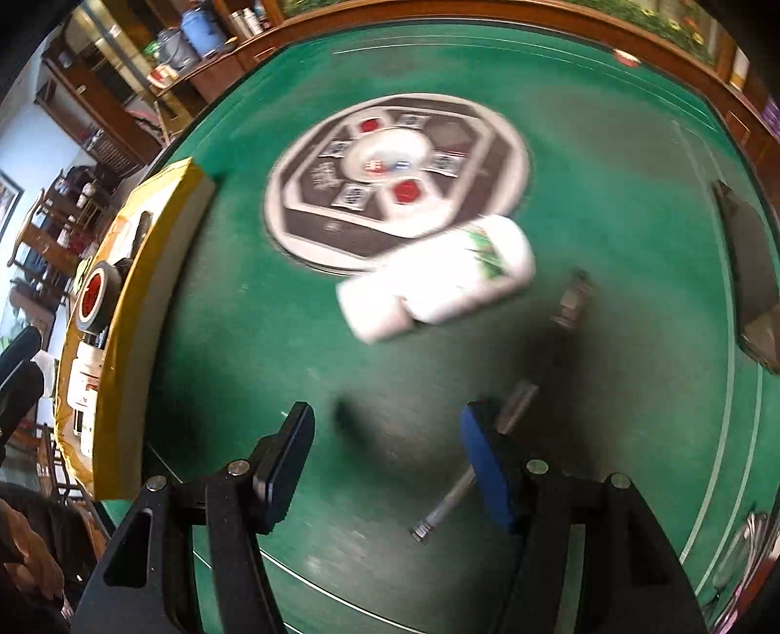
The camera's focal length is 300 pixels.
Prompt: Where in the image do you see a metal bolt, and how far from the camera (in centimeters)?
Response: (458,493), 11.5 cm

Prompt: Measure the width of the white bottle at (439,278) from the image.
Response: 3.6 cm.

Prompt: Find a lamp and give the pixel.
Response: Lamp not visible.

